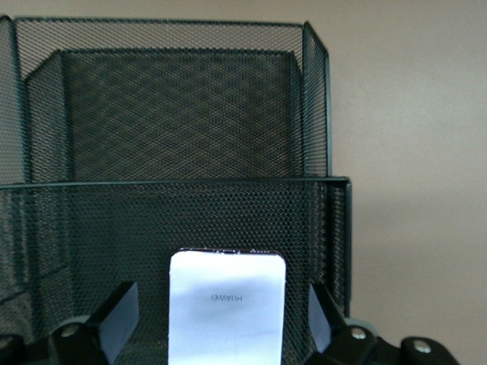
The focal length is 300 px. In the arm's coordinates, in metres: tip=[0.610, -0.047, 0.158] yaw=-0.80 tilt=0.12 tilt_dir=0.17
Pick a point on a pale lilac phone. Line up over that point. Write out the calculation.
Pale lilac phone: at (227, 308)
Where the gripper would land: (225, 278)
Gap right in the image ≈ 0.001 m
Gap up in the image ≈ -0.019 m
Image right, in the arm's axes = (cos(yaw), sin(yaw)) = (cos(-0.80), sin(-0.80)) = (0.697, -0.717)
Image up, in the arm's axes = (-sin(yaw), cos(yaw)) = (0.717, 0.697)
Move = gap right × image right + gap up × image up = 0.001 × (0.697, -0.717) + (-0.019) × (0.717, 0.697) = (-0.013, -0.014) m
Target = tip + move = (0.610, -0.047) + (-0.013, -0.014) = (0.597, -0.061) m
Distance to move = √((-0.013)² + (-0.014)²) = 0.019 m
Lined up before the move (within 0.02 m)? 0.019 < 0.02, so yes
